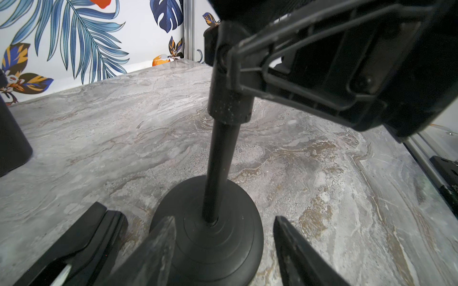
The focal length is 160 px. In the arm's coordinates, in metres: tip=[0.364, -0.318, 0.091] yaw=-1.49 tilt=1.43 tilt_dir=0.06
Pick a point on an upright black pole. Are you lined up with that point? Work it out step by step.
Upright black pole: at (221, 158)
Spot straight below the gripper: (215, 270)
Offset right in the image ≈ -0.005 m, after correcting for the viewing angle (in raw pixels, the point is right of the landing spot)
Offset up in the image ≈ 0.024 m
Image right, in the arm's axes = (cos(yaw), sin(yaw)) = (cos(-1.49), sin(-1.49)) = (0.081, -0.997)
Image up, in the arm's axes = (-sin(yaw), cos(yaw)) = (0.997, 0.081)
Move = offset right × image right + offset up × image up = -0.005 × (0.081, -0.997) + 0.024 × (0.997, 0.081) = (0.024, 0.007) m
Target = tip + move = (0.364, -0.318) + (0.024, 0.007) = (0.388, -0.311) m
Distance to move = √(0.024² + 0.007²) = 0.025 m
Lined up (within 0.02 m)? 0.025 ≥ 0.02, so no
